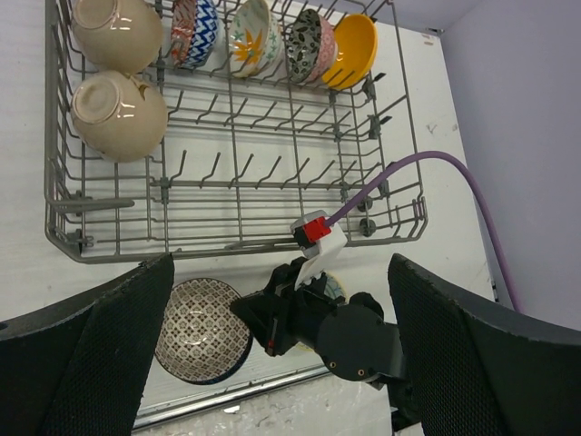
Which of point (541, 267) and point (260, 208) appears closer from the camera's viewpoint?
point (260, 208)

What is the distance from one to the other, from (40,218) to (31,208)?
0.055 feet

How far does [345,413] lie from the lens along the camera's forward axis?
1.910ft

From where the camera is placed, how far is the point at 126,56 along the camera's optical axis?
17.74 inches

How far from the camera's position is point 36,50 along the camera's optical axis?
49.7 centimetres

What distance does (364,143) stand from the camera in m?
0.716

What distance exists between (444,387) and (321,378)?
525 millimetres

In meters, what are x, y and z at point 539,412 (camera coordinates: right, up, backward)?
(0.044, -0.035, -0.063)

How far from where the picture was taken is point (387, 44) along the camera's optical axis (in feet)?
2.652

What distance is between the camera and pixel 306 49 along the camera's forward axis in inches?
25.09

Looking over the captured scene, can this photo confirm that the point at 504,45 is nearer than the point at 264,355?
No

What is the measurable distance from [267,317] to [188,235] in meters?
0.211

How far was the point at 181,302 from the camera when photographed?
426 mm

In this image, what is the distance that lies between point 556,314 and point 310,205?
1.880 feet

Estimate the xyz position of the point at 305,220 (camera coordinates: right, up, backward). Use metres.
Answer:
(0.009, 0.001, -0.350)

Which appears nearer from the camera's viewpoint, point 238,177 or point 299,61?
point 238,177

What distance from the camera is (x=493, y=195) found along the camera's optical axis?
2.739 ft

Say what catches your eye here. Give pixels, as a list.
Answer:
- dish rack (237, 243)
